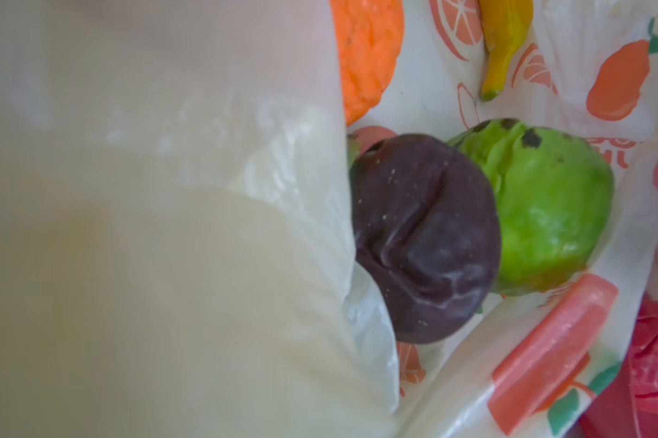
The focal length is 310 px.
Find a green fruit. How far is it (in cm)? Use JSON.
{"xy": [549, 175], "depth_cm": 10.3}
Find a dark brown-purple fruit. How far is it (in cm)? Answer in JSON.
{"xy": [425, 214], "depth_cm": 8.4}
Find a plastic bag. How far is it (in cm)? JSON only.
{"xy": [502, 386], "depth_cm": 9.1}
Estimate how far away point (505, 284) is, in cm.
11.4
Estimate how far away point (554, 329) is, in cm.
9.6
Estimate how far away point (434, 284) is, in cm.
8.2
